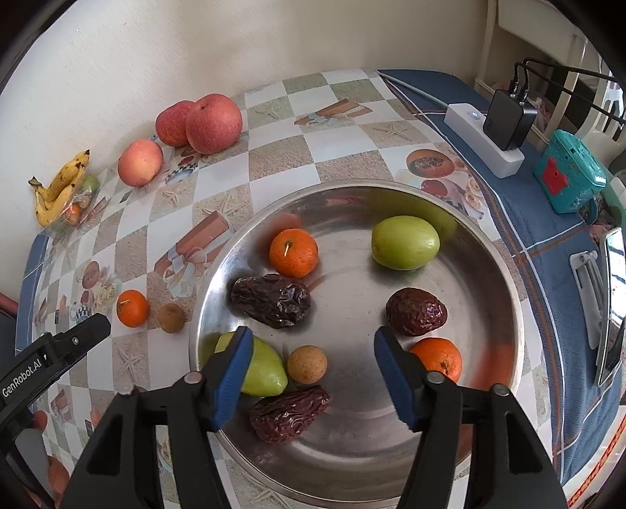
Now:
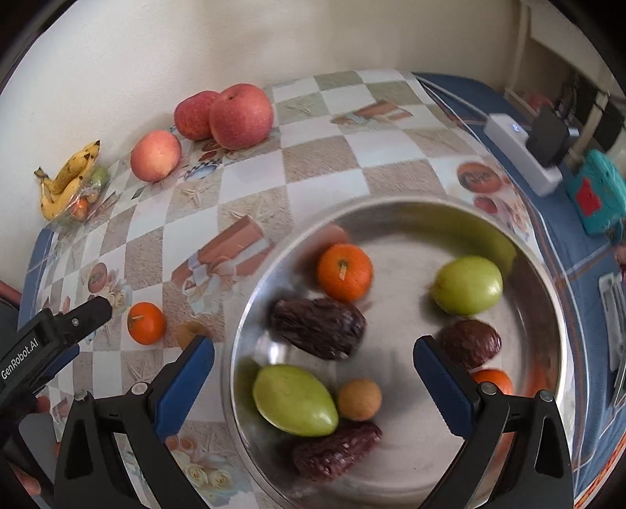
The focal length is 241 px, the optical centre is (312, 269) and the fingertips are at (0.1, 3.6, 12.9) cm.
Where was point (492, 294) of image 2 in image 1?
[425, 250]
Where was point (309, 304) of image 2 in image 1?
[260, 279]
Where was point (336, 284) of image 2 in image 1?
[282, 262]
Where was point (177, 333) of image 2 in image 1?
[158, 315]
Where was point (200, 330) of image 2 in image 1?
[177, 311]
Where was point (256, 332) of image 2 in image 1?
[219, 308]
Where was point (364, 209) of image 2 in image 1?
[310, 197]
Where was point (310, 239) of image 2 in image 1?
[264, 226]
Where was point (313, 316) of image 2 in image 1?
[263, 289]
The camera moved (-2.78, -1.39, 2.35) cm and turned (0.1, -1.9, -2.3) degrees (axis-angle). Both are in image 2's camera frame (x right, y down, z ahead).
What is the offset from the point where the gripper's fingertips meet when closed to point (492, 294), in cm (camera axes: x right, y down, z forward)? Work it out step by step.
Match in image 1: (425, 250)
Lens distortion: too large to triangulate
Depth ≈ 11.4 cm
Right of the camera ≈ 10.8 cm
Down from the camera ≈ 1.5 cm
From the fingertips = (right, down, depth) - fingertips = (10.8, 1.5, 11.4) - (0.1, 3.6, 12.9) = (10.7, -2.1, -1.5) cm
Between the fingers? no
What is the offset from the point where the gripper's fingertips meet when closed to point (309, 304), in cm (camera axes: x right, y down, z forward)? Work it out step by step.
Match in image 1: (260, 279)
Lens distortion: small
With the camera's turn undone = (260, 279) rotated by (-0.1, 1.9, 2.3) degrees = (268, 277)
Disparity in x = 268 - 309 = -41 px
Pixels from centre = 268 - 312 = -44 px
Depth = (focal length × move right - pixels from centre × move ahead) / disparity = (241 × (-2.78) - (-44) × 2.35) / (-41) = (-669.98 - (-103.4)) / (-41) = -566.58 / (-41) = 13.8 cm
Right of the camera = (x - centre x) × depth / focal length = (309 - 312) × 13.8 / 241 = -0.2 cm
Down from the camera = (y - centre y) × depth / focal length = (304 - 269) × 13.8 / 241 = 2.0 cm
From the fingertips = (right, down, depth) - fingertips = (-0.2, 2.0, 13.8) - (0.1, 3.6, 12.9) = (-0.3, -1.6, 0.9) cm
Between the fingers? maybe
